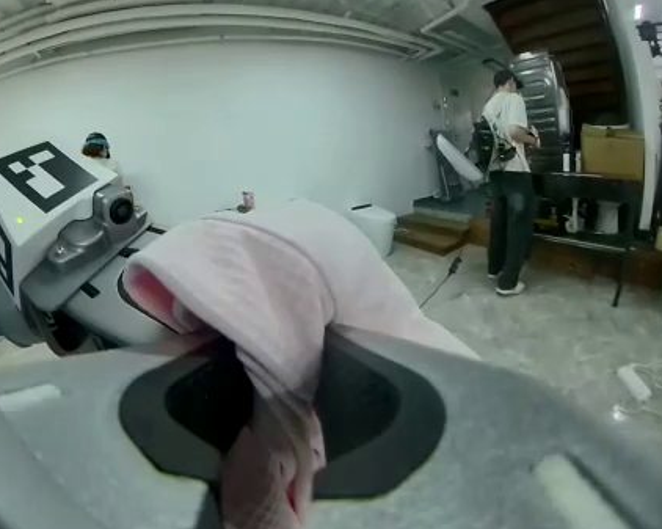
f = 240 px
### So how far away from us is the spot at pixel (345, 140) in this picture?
about 251.9cm

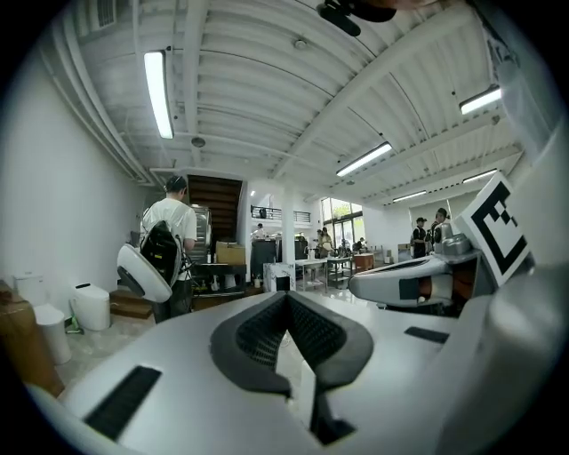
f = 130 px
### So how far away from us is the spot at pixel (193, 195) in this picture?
about 295.3cm

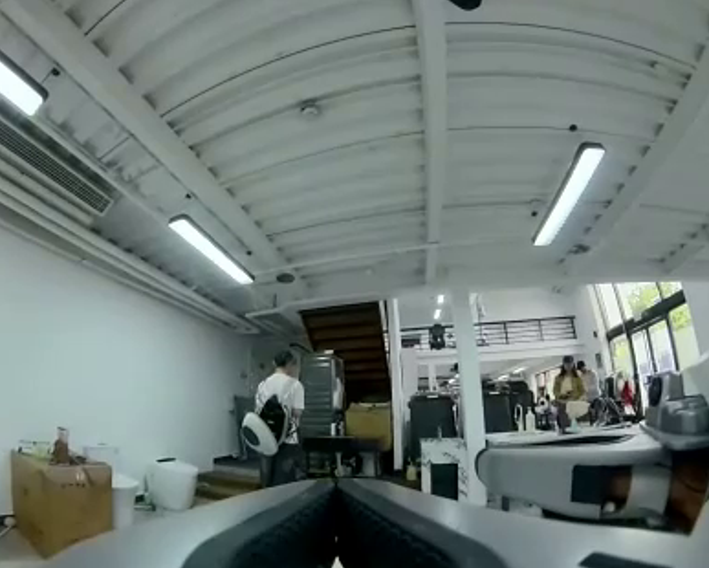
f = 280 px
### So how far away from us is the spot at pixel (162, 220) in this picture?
about 214.4cm

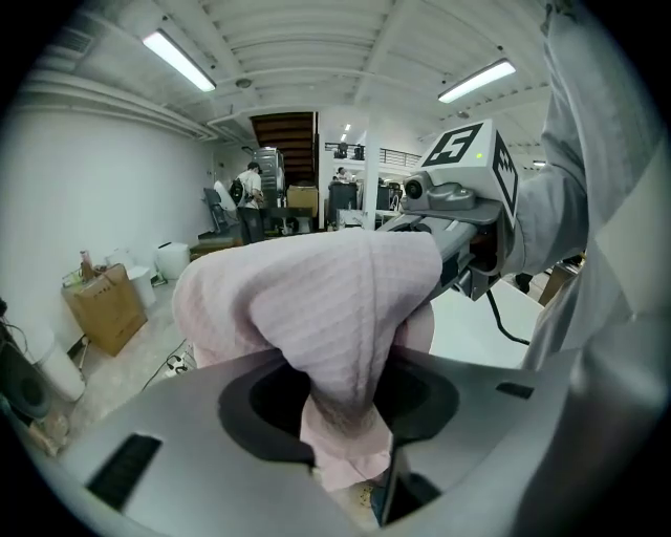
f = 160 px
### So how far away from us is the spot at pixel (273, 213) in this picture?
about 228.0cm

